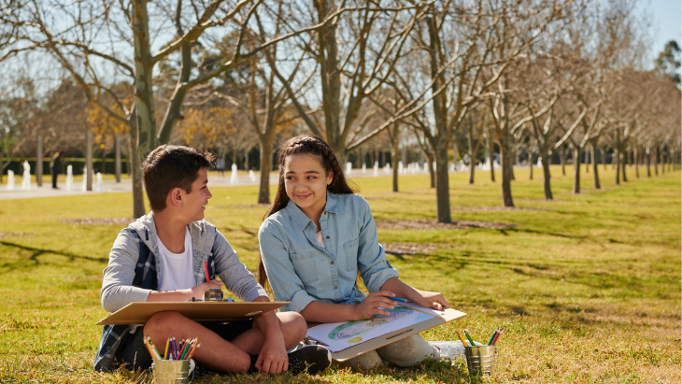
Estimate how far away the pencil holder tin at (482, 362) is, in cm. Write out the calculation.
Opposite edges: (465, 356), (496, 356)
Physical size across the view: about 17.3 cm
Apparent size = 496 - 465 = 31 px
Focal length: about 640 px
Distance = focal length * physical size / apparent size = 640 * 17.3 / 31 = 357.2 cm
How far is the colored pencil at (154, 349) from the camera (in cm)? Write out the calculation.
Opposite edges: (145, 337), (158, 360)
Physical size across the view: about 12.4 cm
Apparent size = sqrt((158 - 145)^2 + (360 - 337)^2) = 26 px
Distance = focal length * physical size / apparent size = 640 * 12.4 / 26 = 305.2 cm
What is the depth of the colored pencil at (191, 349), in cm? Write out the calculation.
Opposite edges: (196, 337), (187, 359)
Physical size across the view: about 11.1 cm
Apparent size = sqrt((196 - 187)^2 + (359 - 337)^2) = 24 px
Distance = focal length * physical size / apparent size = 640 * 11.1 / 24 = 296.0 cm
